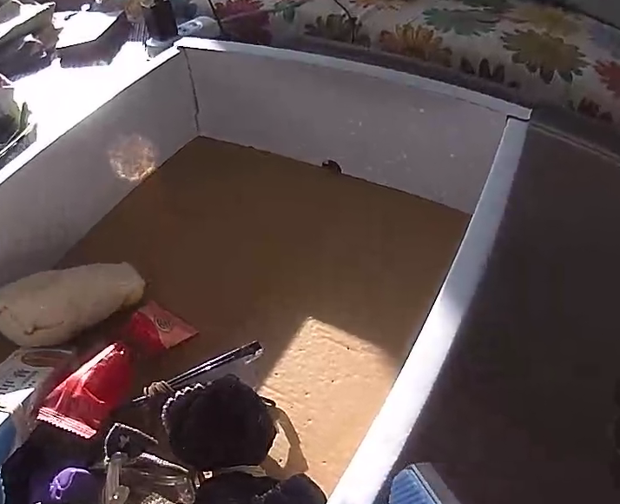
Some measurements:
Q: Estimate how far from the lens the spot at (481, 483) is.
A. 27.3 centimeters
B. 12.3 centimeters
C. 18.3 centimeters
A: A.
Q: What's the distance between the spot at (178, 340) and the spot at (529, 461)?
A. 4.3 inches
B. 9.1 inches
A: B.
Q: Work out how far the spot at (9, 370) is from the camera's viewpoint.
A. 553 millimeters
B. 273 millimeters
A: B.
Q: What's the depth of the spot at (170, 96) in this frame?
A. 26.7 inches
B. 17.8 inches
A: B.
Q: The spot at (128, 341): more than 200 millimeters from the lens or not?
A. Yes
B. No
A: A.
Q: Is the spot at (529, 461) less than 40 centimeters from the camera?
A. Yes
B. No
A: A.
